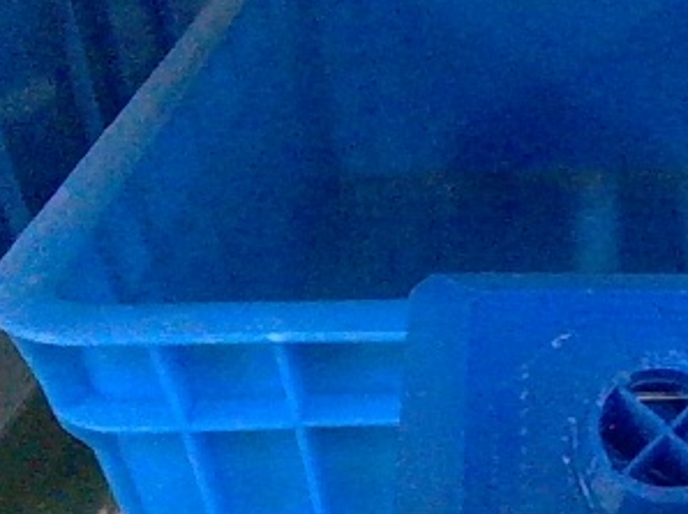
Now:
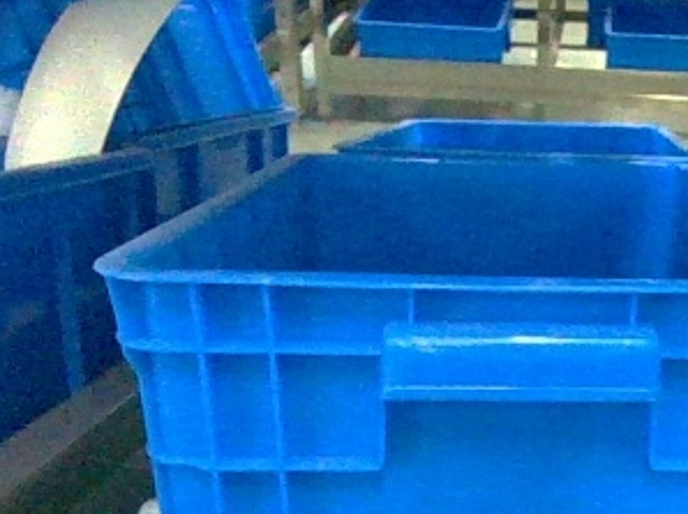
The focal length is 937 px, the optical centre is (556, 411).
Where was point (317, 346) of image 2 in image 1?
[370, 418]
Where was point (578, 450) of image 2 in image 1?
out of view
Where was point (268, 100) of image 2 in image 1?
out of view
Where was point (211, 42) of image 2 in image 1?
out of view
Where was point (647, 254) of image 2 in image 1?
out of view
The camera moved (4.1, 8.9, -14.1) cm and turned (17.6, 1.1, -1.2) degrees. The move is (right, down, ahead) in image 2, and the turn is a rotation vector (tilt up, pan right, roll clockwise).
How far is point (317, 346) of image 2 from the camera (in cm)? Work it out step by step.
Same point in image 1: (370, 418)
Lens distortion: small
With the camera's turn undone = (370, 418) rotated by (-17.6, -1.1, 1.2) degrees = (338, 712)
Disparity in y = 712 - 346 = 366 px
Pixels from centre = 712 - 411 = 301 px
Depth = (focal length * move down - pixels from centre * move ahead) / disparity = (937 * 8.9 - 301 * (-14.1)) / 366 = (8339.3 - (-4244.1)) / 366 = 12583.4 / 366 = 34.4 cm
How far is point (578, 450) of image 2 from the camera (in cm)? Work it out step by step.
Same point in image 1: out of view, so can't triangulate
Estimated depth: about 37.3 cm
